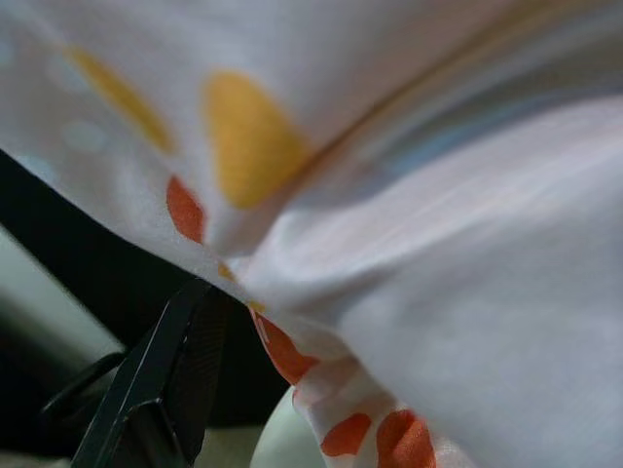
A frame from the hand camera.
At what distance from the camera does the spot at column 412, row 52 appear? A rough figure will do. Answer in a sentence.
Answer: Its depth is about 2 inches.
Estimate the distance between the camera and the spot at column 504, row 81. A rough figure will do. Answer in a sentence.
Answer: It's roughly 2 inches from the lens.
I want to know how far the spot at column 89, row 194 is from the camera. A rough figure will do. Tell me briefly.
Answer: About 3 inches.
What is the direct line distance between the spot at column 412, row 52 and the spot at column 89, row 194? A rough figure will do. Tell me briefly.
Answer: Just about 3 inches.
From this vantage point, how far off is the spot at column 70, row 337? A rough figure will do. Tell me briefly.
Answer: Looks like 34 inches.
If you measured straight from the spot at column 283, row 269 to the spot at column 504, row 81 with a ruler, what would you get? A rough figure will do. Answer in a sentence.
Answer: I get 2 inches.
Compute the norm of the vector from the spot at column 70, row 337 to the spot at column 164, row 363. A rough figure will do. Tell me briefly.
Answer: 38 inches or so.
What's the distance to the spot at column 164, row 363 from the camera position? A rough figure will do. Tell me briefly.
Answer: Looks like 3 inches.
